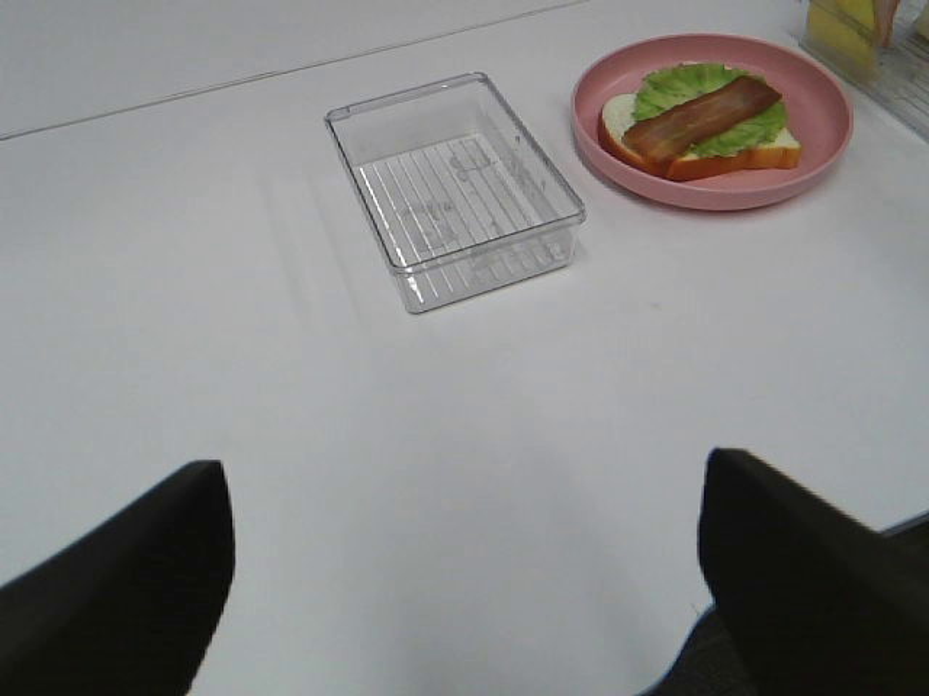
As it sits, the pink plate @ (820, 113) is 3 centimetres tall.
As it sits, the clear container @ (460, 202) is 5 centimetres tall.
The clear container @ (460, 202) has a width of 14 centimetres.
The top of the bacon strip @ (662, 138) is 4 centimetres above the table.
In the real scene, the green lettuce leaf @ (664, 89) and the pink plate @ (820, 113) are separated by 12 centimetres, point to point.
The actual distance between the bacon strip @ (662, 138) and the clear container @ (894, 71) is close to 21 centimetres.
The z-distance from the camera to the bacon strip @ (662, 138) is 53 centimetres.
